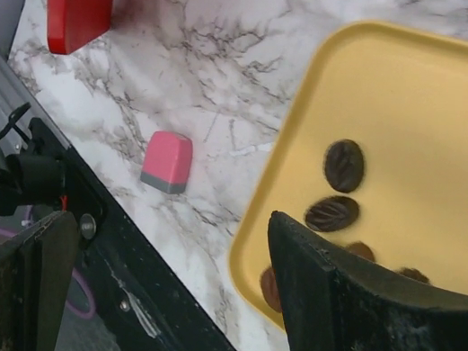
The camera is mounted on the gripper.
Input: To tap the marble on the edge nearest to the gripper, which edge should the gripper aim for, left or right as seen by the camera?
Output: left
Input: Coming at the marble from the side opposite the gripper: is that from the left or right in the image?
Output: right
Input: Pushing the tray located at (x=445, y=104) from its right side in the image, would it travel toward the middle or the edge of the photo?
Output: the middle
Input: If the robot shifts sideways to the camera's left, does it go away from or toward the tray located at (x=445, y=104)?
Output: away from
